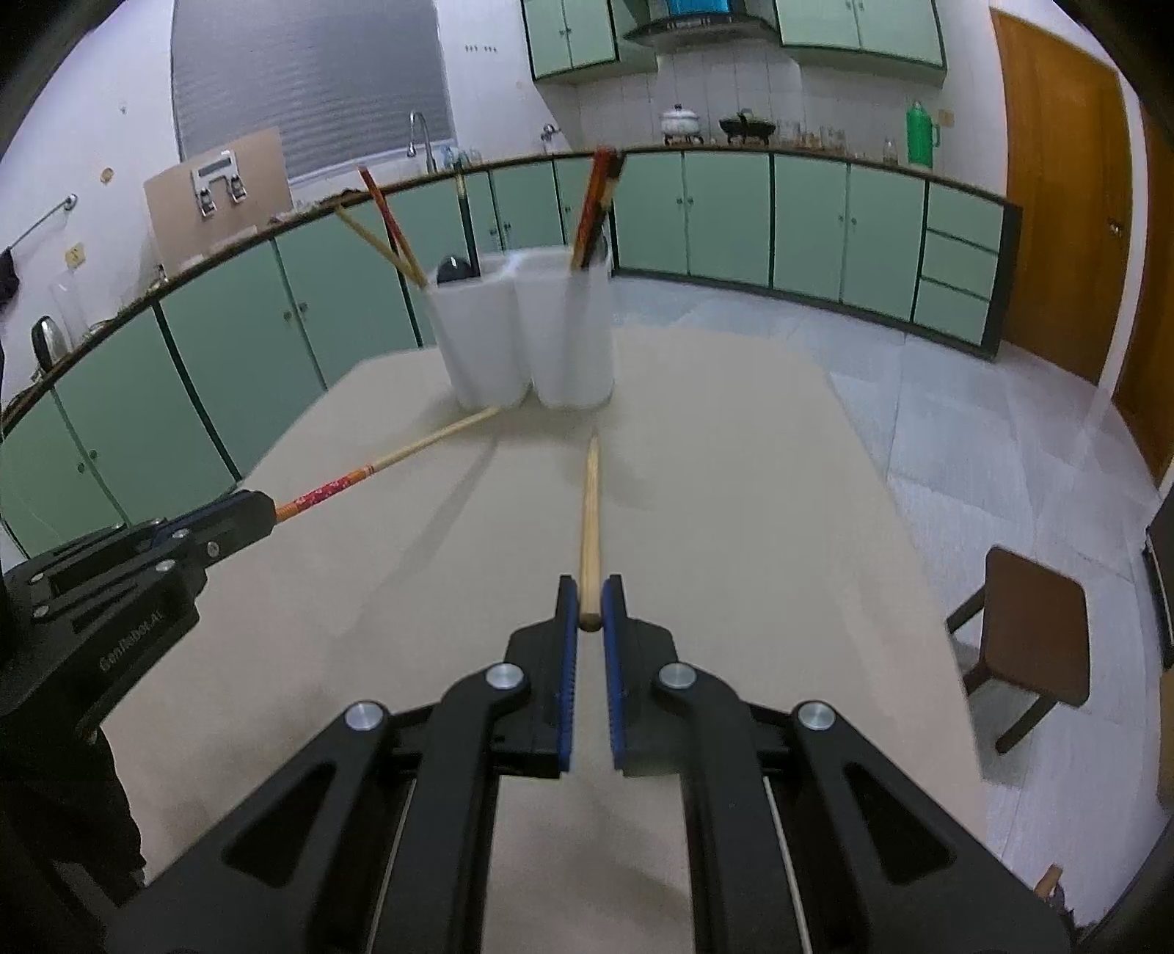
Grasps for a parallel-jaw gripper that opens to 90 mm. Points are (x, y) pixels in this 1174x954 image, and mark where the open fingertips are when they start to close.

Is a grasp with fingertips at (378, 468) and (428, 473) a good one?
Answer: Yes

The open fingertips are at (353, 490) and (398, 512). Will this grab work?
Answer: No

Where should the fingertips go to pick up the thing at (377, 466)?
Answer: [[373, 478], [435, 465]]

